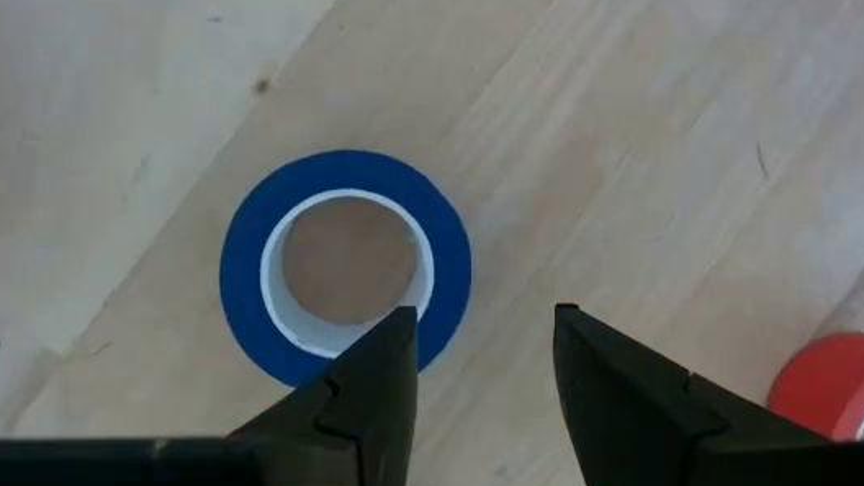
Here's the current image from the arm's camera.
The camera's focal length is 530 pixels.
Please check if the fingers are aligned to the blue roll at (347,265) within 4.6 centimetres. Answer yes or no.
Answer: Yes
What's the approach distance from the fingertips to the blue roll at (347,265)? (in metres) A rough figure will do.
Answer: 0.04 metres
